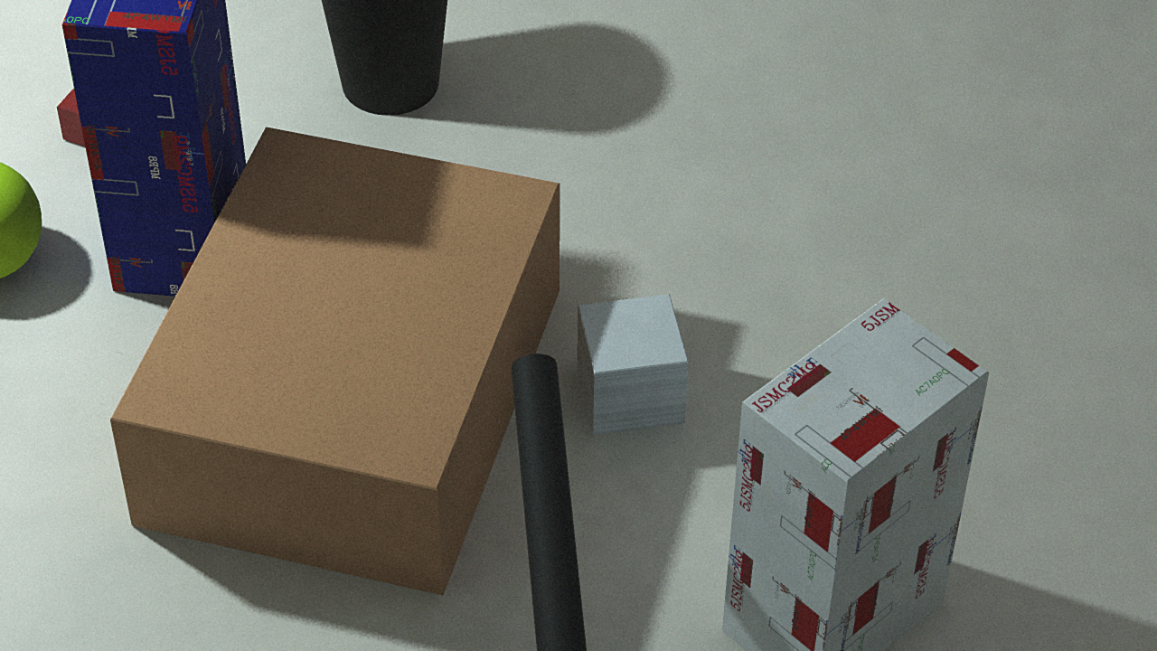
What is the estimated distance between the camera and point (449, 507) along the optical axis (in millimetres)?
1165

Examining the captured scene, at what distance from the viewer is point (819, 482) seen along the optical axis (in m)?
1.040

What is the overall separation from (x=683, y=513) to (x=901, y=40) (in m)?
0.401

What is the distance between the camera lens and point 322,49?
1.474 meters

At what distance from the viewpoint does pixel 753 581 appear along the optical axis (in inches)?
44.46

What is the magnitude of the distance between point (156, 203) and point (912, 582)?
44.7cm

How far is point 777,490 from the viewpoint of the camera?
1.070 meters

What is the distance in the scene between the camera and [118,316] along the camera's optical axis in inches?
51.93

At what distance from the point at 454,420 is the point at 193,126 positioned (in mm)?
215

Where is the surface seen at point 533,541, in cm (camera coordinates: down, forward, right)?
(9.7, 108.4, -2.0)

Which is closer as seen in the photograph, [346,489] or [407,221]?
[346,489]

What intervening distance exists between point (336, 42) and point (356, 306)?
250 mm

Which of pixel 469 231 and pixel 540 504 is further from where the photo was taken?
pixel 469 231

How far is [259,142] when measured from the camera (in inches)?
50.90

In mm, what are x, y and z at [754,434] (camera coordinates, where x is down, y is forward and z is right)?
(48, 1060, 78)

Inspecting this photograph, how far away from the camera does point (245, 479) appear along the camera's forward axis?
116.5 cm

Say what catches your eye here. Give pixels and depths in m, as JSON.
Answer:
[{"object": "box", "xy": [155, 129], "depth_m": 1.238}]
